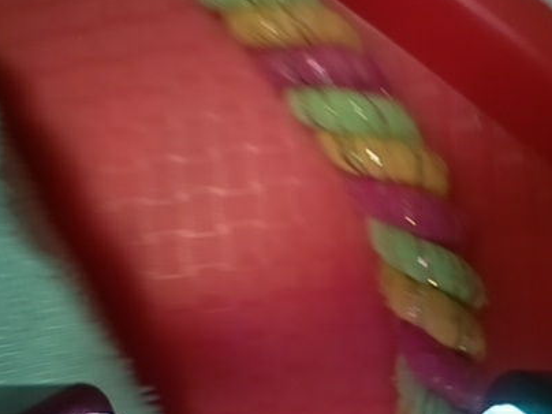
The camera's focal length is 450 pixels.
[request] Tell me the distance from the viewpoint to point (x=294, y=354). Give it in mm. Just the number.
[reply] 95
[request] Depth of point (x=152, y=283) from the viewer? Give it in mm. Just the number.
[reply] 98
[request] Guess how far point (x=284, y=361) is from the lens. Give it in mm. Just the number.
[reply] 95
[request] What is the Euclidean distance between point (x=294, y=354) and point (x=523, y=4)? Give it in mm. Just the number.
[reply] 80
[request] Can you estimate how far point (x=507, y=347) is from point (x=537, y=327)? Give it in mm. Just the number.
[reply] 8
